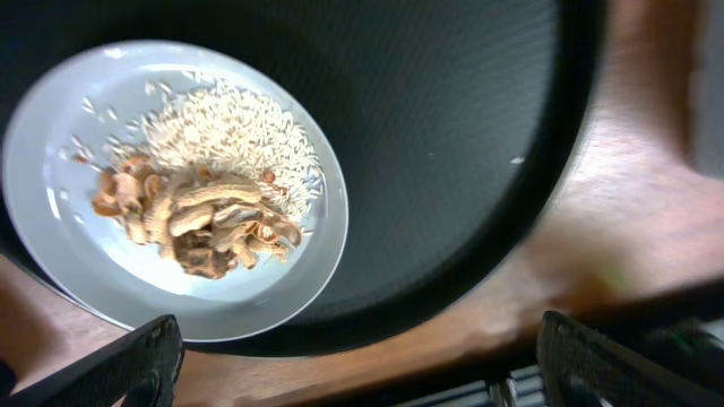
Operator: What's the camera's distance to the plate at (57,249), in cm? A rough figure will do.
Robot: 22 centimeters.
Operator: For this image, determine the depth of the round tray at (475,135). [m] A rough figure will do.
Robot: I'd say 0.23 meters.
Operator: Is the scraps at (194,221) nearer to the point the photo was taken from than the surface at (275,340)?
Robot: Yes
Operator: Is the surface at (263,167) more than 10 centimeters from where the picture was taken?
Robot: Yes
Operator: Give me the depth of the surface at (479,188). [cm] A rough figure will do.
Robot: The depth is 24 centimeters.
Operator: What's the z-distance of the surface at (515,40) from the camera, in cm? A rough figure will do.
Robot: About 21 centimeters.
